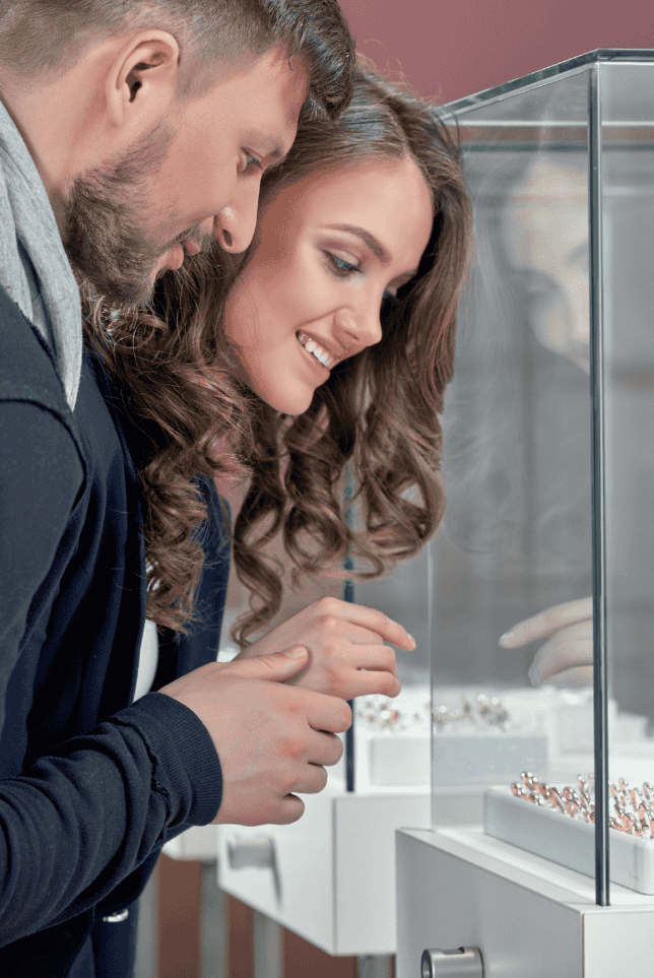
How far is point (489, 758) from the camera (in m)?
1.597
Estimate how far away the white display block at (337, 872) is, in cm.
186.8
